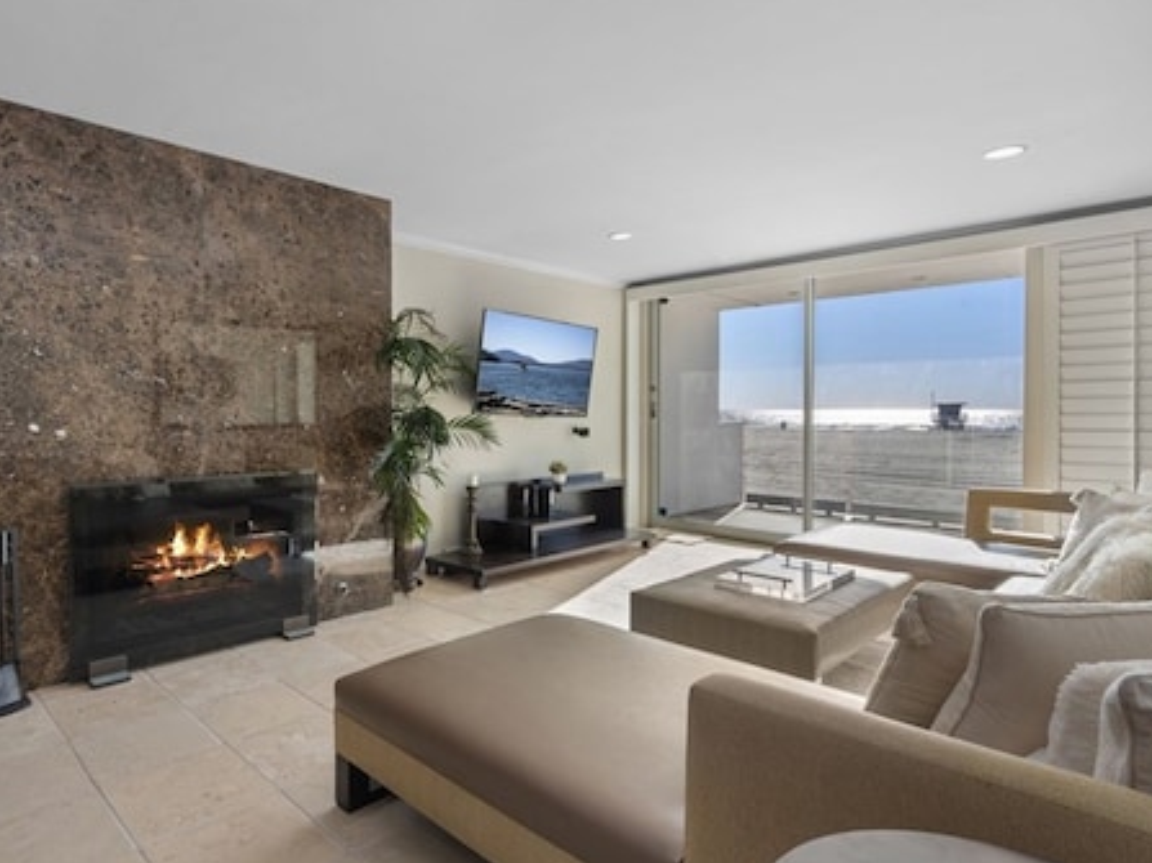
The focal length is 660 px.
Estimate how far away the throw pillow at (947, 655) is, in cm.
121.2
